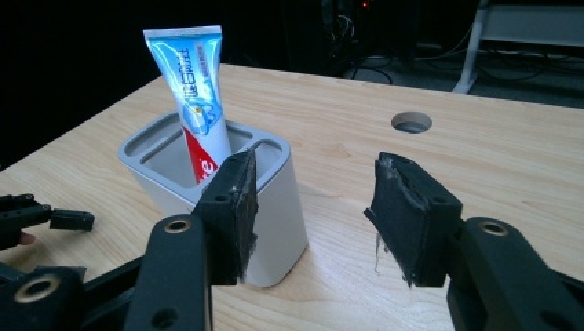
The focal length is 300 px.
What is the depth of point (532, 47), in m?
1.642
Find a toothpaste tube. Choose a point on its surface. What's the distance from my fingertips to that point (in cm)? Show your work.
Where the fingertips would meet: pixel (315, 182), depth ≈ 11.2 cm
Toothpaste tube: pixel (193, 97), depth ≈ 22.8 cm
Forward = object depth - fingertip depth = 22.8 - 11.2 = 11.6 cm
Right of the fingertips ≈ -8.3 cm
Down from the fingertips ≈ -5.8 cm
Straight-line distance = sqrt(forward^2 + right^2 + down^2) = sqrt(11.6^2 + (-8.3)^2 + (-5.8)^2) = 15.4 cm
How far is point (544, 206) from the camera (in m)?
0.265
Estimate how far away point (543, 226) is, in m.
0.252
